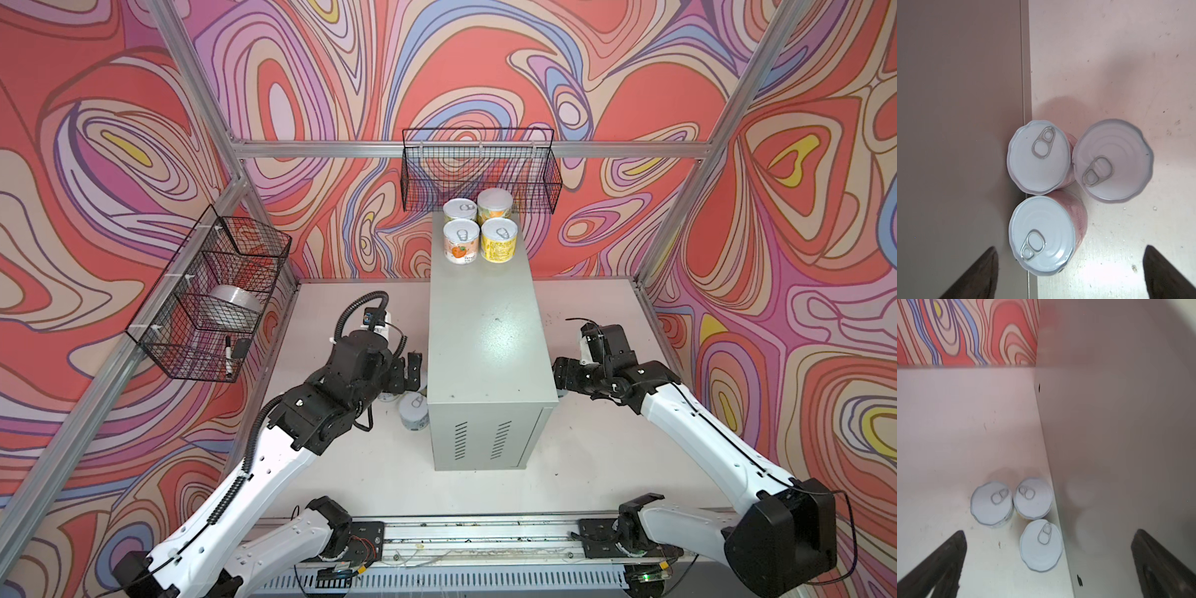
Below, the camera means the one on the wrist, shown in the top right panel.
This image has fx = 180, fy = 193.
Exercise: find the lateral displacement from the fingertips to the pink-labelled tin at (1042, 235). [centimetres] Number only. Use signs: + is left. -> 2.4
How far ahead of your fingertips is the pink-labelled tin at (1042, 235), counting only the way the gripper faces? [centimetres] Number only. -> 6.7
